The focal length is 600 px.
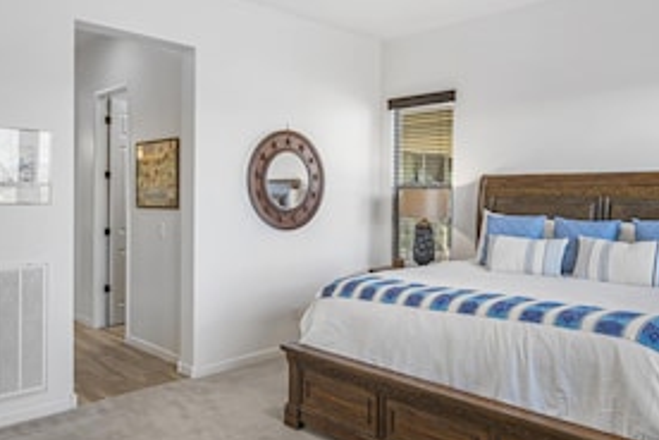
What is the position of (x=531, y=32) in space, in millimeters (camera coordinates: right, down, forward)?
(1665, -1563, 4840)

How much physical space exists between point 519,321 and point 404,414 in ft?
2.53

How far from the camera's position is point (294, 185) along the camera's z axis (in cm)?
518

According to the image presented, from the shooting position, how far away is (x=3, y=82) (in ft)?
11.4

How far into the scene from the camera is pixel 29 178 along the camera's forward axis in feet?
11.9

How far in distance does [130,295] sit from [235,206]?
1.51 meters

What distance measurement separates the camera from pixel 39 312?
12.2ft

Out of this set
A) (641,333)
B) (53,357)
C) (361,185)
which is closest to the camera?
(641,333)

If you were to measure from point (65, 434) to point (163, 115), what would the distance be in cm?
259

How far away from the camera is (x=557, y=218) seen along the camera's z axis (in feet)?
14.6

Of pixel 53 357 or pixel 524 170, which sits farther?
pixel 524 170

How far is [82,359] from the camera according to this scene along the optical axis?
16.2 feet

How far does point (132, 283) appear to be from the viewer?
215 inches

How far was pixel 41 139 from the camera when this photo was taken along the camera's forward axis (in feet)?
12.0

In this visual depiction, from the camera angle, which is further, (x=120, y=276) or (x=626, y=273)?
(x=120, y=276)

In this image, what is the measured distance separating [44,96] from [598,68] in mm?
3896

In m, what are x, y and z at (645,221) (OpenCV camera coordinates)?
(2.11, -0.01, 3.99)

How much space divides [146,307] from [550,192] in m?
3.50

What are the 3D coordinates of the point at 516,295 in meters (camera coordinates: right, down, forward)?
(0.94, 0.37, 3.05)

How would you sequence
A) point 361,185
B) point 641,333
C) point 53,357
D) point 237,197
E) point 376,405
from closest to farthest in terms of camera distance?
point 641,333
point 376,405
point 53,357
point 237,197
point 361,185

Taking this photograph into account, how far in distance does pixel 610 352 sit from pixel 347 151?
3619mm

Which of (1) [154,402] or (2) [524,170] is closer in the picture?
(1) [154,402]

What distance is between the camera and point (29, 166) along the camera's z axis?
3622 millimetres
